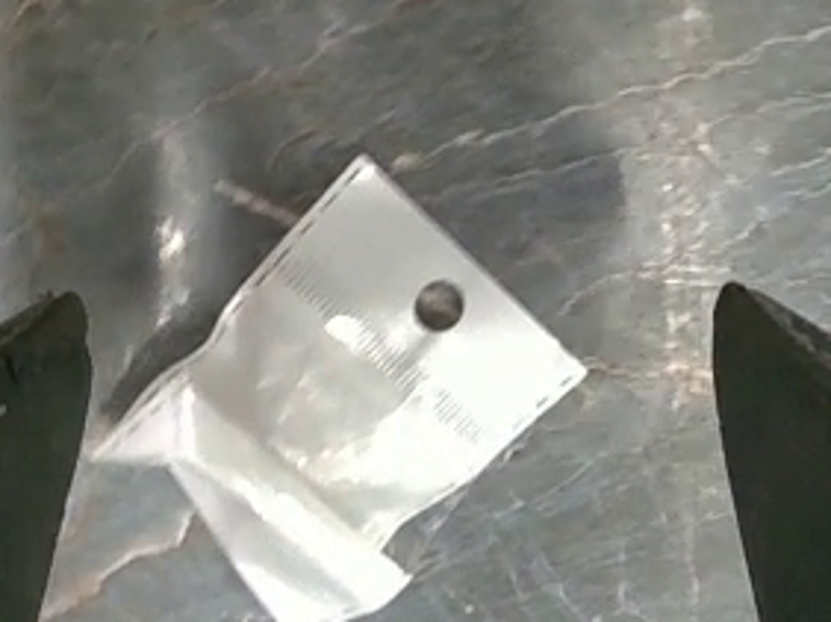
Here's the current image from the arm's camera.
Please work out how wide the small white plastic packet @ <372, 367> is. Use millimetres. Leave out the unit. 57
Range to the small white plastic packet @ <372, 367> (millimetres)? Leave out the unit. 174
